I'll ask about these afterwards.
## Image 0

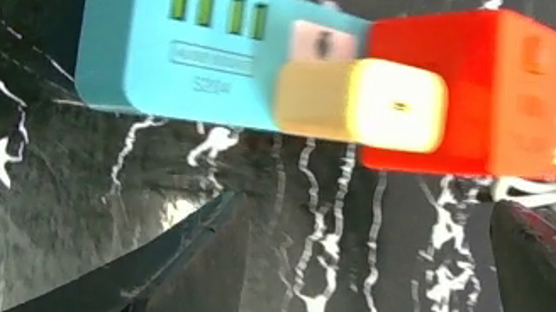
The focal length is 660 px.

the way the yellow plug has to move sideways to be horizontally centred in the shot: left.
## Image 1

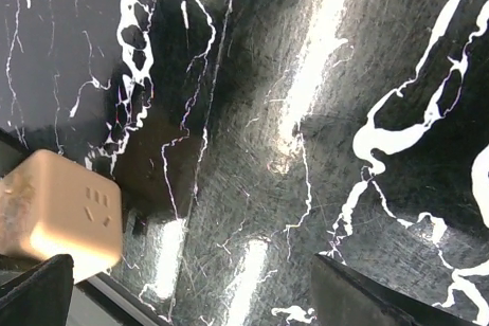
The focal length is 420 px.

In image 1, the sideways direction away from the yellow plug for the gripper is right.
